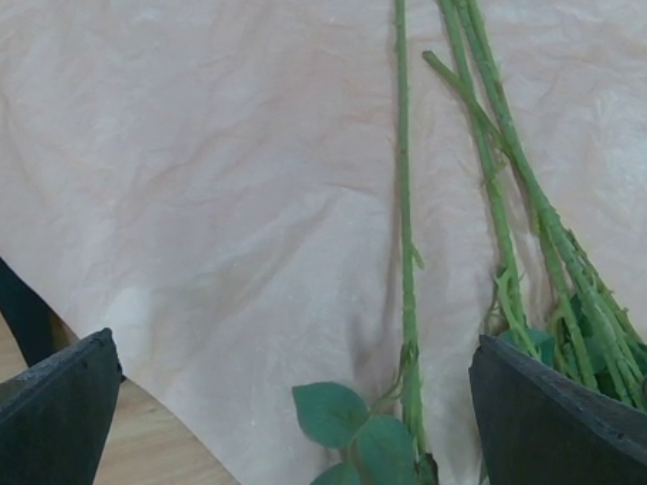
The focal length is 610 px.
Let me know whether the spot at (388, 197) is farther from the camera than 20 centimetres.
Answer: yep
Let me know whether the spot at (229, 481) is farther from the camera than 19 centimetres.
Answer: yep
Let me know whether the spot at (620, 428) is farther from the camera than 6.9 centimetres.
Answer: yep
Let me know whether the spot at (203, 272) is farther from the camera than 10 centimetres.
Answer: yep
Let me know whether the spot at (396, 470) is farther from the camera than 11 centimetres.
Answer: yep
